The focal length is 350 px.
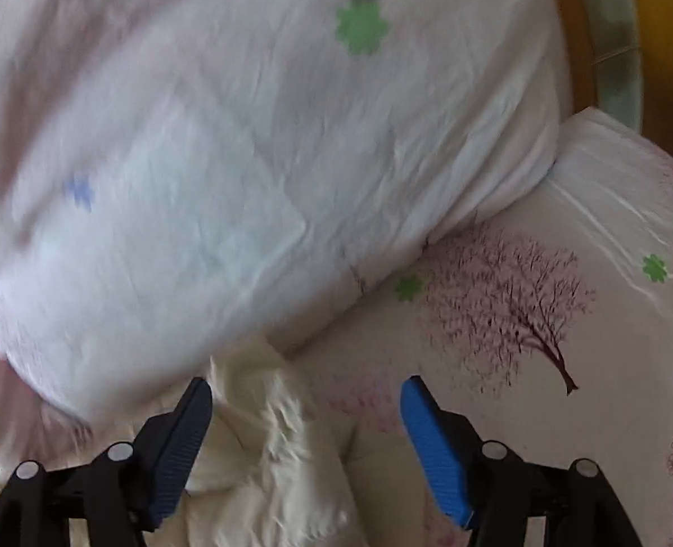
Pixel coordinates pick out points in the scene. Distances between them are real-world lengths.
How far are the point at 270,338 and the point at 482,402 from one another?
0.12m

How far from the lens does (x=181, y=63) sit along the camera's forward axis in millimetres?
90

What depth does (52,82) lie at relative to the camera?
74 mm

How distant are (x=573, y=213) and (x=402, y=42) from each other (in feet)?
0.60

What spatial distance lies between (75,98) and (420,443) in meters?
0.16

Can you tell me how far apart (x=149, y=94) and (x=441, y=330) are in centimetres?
18.5

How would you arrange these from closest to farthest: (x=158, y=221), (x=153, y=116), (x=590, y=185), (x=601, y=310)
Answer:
(x=153, y=116) → (x=158, y=221) → (x=601, y=310) → (x=590, y=185)

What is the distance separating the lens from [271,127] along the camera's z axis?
0.11m

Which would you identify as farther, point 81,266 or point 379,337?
point 379,337

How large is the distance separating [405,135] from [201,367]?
0.539ft

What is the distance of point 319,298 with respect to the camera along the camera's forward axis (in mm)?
182

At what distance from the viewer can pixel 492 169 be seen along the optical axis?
0.17 metres

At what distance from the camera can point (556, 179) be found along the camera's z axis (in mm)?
229

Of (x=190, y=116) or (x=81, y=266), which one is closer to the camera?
(x=190, y=116)

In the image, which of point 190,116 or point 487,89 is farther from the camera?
point 487,89

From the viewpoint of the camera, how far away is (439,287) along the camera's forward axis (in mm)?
216

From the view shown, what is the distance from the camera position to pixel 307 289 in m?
0.17

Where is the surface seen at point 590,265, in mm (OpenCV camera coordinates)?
(163, -8, 179)

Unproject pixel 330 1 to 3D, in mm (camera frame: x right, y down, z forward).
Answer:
(1, -92, 91)

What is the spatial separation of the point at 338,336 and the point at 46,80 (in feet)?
0.68

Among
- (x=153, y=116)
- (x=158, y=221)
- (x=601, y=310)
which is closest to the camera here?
(x=153, y=116)

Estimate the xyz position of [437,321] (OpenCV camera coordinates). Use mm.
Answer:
(60, 28, 200)

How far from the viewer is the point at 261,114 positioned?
0.11 meters
